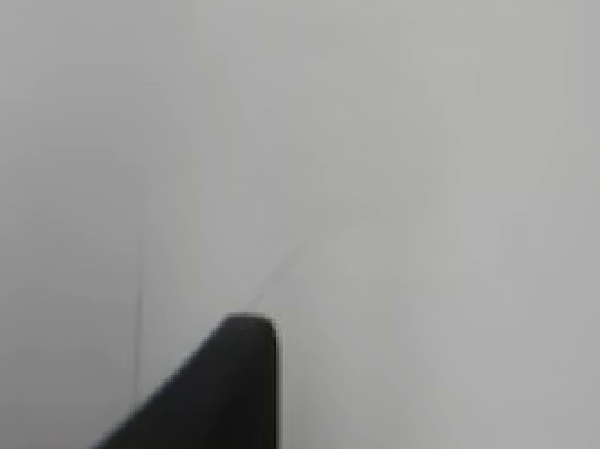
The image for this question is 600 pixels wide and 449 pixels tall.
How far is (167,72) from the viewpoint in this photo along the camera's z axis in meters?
0.401

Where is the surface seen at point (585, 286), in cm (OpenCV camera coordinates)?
(9.5, 2.1, 36.8)

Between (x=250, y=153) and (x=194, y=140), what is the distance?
0.065 feet

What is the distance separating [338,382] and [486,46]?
5.53 inches

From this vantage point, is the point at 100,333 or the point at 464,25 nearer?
the point at 100,333

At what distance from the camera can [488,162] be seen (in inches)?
15.28

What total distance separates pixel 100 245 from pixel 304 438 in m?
0.091

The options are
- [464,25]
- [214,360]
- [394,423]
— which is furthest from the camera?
[464,25]

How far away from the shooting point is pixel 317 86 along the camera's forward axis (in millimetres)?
400

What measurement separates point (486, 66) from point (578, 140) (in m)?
0.045

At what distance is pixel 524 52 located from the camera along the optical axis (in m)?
0.408

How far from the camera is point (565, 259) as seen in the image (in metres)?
0.373

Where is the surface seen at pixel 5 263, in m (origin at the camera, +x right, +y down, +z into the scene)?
(-0.091, 0.011, 0.370)

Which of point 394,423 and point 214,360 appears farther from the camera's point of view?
point 394,423

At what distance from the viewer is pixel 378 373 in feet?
1.166

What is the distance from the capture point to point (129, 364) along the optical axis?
35.7 cm

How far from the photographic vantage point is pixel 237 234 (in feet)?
1.231

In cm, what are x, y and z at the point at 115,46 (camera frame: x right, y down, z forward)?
(-6.6, -6.4, 40.6)

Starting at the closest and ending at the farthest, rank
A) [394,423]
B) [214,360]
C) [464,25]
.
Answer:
[214,360]
[394,423]
[464,25]

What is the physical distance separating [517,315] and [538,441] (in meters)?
0.040

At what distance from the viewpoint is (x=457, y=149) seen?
1.280ft

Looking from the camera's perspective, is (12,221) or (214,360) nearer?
(214,360)
